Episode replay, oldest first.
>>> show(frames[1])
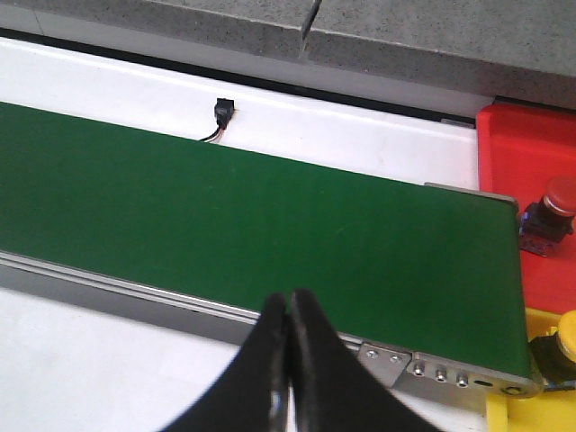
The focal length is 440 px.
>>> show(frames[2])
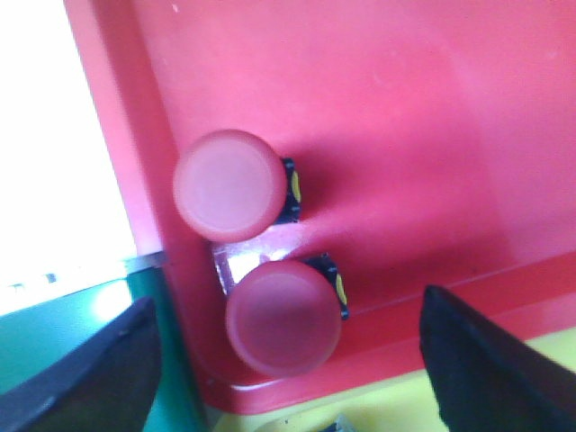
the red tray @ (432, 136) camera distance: 0.203 metres
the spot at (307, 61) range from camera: 0.206 metres
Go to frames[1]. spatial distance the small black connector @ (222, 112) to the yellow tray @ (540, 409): 0.403 metres
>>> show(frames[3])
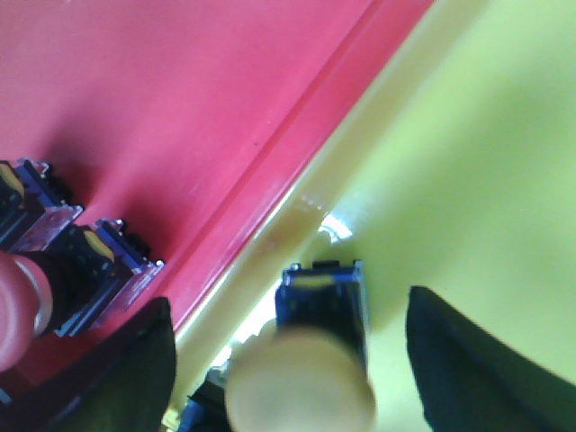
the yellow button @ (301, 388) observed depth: 0.104 metres
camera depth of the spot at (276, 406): 0.105 metres
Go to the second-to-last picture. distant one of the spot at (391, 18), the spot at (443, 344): the spot at (391, 18)
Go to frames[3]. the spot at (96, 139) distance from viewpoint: 0.195 metres
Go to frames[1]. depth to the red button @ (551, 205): 0.366 metres
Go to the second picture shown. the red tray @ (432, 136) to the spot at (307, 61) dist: 0.067 metres
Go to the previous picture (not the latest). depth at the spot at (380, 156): 0.205 metres
